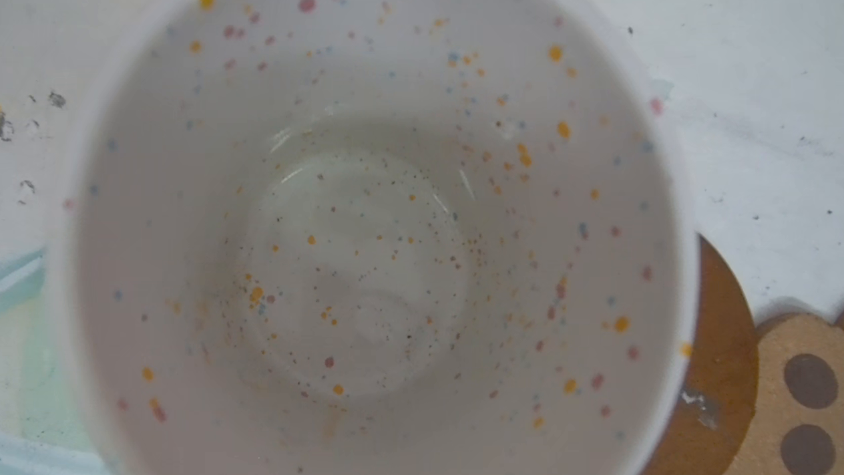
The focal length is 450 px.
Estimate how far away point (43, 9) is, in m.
0.158
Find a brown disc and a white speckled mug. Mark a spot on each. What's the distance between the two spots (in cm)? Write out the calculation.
Brown disc: pixel (711, 419), depth ≈ 16.7 cm
White speckled mug: pixel (372, 263), depth ≈ 14.8 cm
Difference in the image plane ≈ 13.7 cm
Depth difference = 16.7 - 14.8 = 1.9 cm
Straight-line distance = sqrt(difference in the image plane^2 + depth difference^2) = sqrt(13.7^2 + 1.9^2) = 13.8 cm
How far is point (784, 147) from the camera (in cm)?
19.2
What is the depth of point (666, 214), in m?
0.067
